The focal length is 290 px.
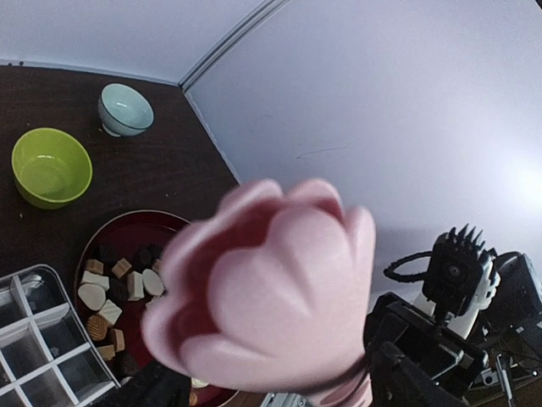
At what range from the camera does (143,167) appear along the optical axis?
47.2 cm

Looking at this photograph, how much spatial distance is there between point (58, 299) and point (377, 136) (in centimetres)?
67.3

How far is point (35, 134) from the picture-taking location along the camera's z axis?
265mm

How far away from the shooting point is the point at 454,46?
510mm

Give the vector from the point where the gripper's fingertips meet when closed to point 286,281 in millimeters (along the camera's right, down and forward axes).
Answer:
(1, -36, -27)

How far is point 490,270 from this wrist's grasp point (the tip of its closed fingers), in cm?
14.4

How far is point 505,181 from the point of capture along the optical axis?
1.757ft

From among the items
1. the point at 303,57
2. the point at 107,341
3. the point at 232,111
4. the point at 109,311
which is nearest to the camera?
the point at 107,341

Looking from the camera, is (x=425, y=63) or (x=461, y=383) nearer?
(x=461, y=383)

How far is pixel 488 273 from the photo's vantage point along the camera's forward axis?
133 mm

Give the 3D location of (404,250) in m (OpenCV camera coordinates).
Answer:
(0.315, 0.097, 0.663)

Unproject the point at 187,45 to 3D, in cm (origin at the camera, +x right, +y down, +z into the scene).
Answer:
(-23.4, -42.7, 62.4)

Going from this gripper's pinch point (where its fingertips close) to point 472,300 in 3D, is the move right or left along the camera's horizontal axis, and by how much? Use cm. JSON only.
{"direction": "right", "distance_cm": 11.9}

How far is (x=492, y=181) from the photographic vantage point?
549 millimetres

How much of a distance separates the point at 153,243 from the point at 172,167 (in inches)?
8.07

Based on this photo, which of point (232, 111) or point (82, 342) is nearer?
point (82, 342)

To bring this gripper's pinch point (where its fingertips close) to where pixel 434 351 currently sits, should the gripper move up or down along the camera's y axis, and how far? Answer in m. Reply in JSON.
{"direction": "down", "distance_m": 0.038}

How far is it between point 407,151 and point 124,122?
23.87 inches

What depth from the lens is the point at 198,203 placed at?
1.803 feet

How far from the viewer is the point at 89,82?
44.2cm

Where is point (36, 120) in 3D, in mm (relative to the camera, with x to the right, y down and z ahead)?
(-372, -140, 315)

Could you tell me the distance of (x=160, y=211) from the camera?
0.456 meters

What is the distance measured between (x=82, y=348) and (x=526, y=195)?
2.863 feet

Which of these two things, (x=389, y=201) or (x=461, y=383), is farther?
(x=389, y=201)

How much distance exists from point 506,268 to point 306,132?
574 mm

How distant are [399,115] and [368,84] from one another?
104mm

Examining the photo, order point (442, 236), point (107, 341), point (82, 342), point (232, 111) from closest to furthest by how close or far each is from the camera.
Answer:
point (442, 236) → point (82, 342) → point (107, 341) → point (232, 111)
